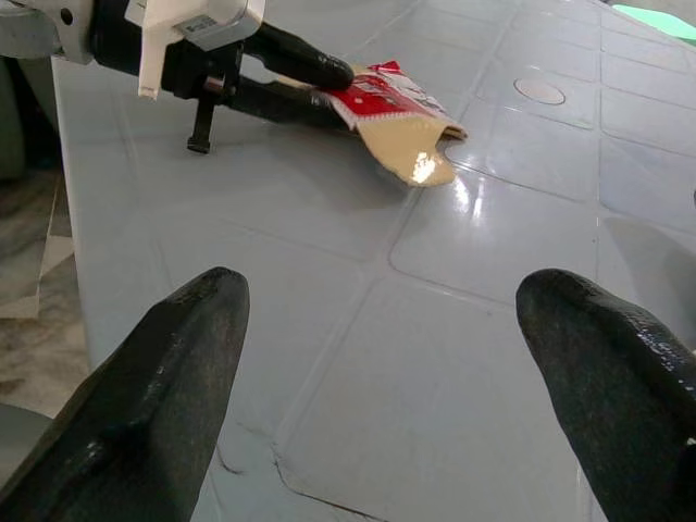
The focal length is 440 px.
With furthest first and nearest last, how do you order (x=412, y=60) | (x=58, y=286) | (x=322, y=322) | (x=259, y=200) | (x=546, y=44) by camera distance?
(x=58, y=286)
(x=546, y=44)
(x=412, y=60)
(x=259, y=200)
(x=322, y=322)

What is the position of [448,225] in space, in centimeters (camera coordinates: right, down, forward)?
(5.6, -1.7, 24.1)

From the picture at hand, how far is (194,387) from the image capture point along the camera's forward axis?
0.070 metres

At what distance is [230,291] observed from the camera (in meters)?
0.088

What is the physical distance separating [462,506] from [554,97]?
0.365 metres

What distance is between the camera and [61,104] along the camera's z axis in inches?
10.27

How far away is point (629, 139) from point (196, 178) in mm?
337

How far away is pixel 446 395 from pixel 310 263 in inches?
3.25

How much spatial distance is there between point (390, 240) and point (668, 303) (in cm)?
14.5

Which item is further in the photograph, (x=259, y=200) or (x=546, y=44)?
(x=546, y=44)

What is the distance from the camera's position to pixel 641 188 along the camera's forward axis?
0.304m

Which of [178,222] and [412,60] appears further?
[412,60]

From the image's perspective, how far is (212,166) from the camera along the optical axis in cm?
24.1

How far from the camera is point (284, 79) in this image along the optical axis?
11.30 inches

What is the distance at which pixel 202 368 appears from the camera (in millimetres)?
73

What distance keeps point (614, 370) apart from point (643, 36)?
0.703 meters

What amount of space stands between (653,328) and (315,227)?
168 mm

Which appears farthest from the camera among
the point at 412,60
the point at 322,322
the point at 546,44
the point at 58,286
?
the point at 58,286

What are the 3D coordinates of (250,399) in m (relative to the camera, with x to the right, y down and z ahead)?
(-0.034, 0.051, 0.156)

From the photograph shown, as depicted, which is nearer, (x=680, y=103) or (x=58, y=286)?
(x=680, y=103)

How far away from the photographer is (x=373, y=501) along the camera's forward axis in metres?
0.139

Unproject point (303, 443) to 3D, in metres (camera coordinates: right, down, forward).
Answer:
(-0.014, 0.063, 0.148)

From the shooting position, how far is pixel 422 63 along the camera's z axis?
0.396 metres
